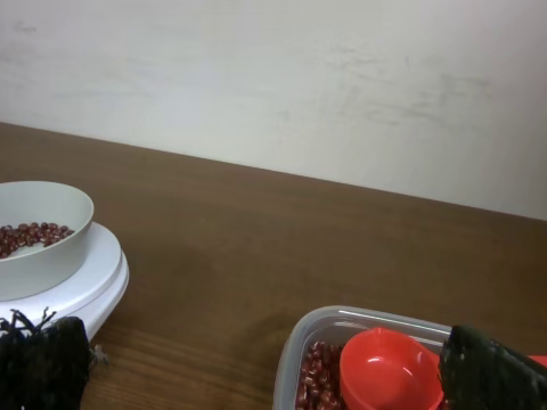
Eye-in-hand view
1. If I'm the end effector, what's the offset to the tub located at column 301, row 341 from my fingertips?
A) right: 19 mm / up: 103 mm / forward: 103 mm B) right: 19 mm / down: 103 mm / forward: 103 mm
B)
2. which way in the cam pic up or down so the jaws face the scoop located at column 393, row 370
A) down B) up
A)
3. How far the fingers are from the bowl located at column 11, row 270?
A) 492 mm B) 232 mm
B)
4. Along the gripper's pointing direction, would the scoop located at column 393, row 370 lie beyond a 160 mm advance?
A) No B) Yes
A)
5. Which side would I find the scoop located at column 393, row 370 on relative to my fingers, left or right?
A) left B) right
B)
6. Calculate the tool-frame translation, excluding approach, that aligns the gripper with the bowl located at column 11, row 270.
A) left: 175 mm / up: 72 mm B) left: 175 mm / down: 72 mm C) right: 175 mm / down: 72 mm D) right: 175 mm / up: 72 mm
B)
